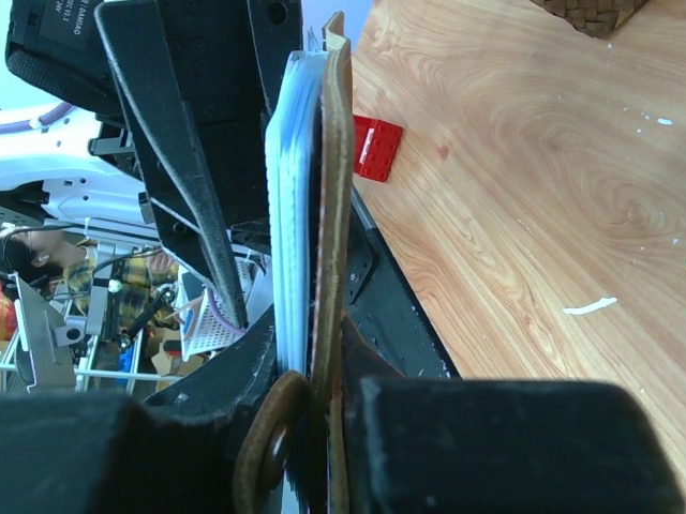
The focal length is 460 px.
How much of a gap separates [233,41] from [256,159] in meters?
0.049

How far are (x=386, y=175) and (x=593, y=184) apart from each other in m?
0.263

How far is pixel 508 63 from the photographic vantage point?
36.7 centimetres

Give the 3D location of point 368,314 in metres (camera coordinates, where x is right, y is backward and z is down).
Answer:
(0.027, -0.499, 0.062)

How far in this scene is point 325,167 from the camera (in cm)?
7.5

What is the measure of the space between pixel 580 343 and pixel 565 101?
0.525 feet

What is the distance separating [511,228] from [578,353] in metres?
0.101

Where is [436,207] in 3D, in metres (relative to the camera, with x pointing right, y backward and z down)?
(0.085, -0.423, -0.046)

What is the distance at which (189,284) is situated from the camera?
1149mm

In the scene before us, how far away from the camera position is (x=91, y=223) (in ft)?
2.526

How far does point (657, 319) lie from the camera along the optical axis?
9.16 inches

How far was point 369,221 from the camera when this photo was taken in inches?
21.38

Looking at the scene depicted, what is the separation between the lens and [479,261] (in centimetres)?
35.7

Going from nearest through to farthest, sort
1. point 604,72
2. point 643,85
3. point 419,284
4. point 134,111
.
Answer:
point 134,111
point 643,85
point 604,72
point 419,284

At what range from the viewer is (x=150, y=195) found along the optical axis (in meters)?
0.193

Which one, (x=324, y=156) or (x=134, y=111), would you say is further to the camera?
(x=134, y=111)

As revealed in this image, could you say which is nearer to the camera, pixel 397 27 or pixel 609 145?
pixel 609 145
